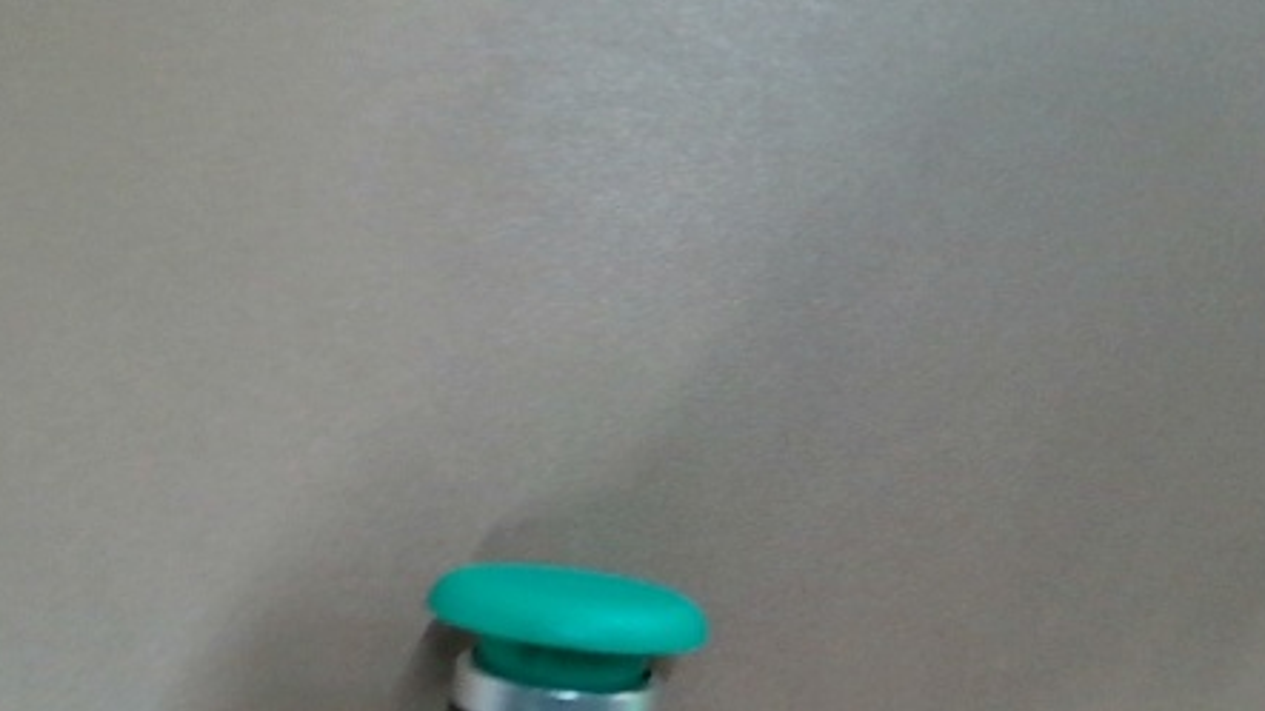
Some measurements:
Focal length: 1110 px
What would a ruler say the green-capped button at (552, 623) is, lengthwise, in centimeters? The actual length of the green-capped button at (552, 623) is close to 3.5 centimetres.
Width across the green-capped button at (552, 623), please. Use centimeters. The green-capped button at (552, 623) measures 1.6 centimetres across.
